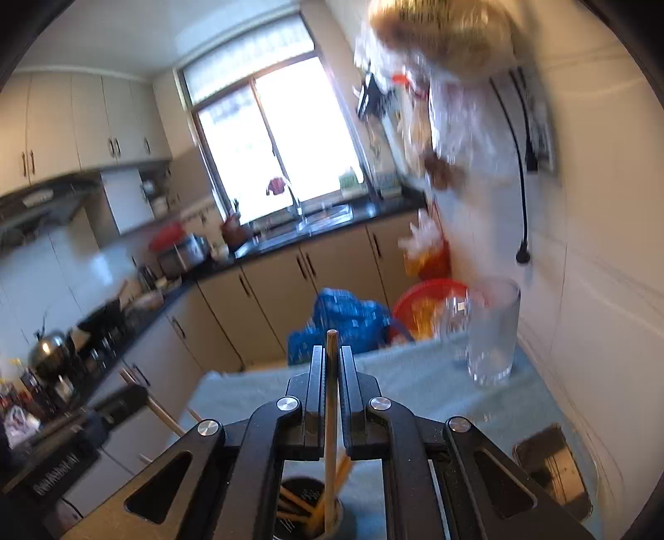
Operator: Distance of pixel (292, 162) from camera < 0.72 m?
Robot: No.
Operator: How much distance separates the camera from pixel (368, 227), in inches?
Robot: 50.7 in.
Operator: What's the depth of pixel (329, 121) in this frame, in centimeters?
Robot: 159.6 cm.
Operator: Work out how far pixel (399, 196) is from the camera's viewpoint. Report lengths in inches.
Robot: 59.8 in.
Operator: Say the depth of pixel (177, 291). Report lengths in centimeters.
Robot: 131.7 cm.
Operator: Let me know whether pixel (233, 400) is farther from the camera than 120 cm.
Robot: No.
